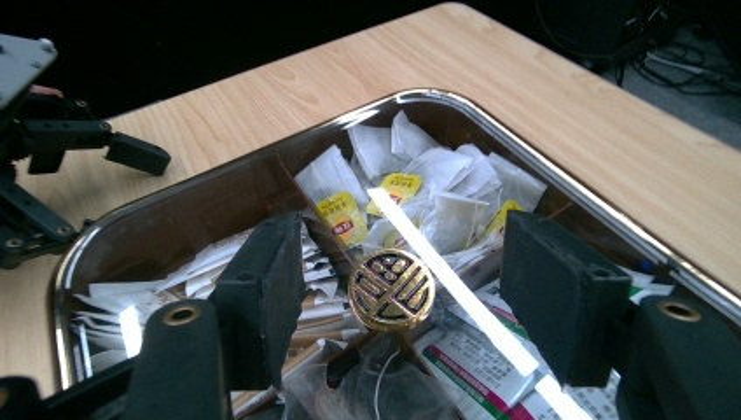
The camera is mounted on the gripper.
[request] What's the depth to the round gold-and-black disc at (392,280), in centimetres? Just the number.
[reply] 14.5
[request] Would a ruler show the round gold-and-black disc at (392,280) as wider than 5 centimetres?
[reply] No.
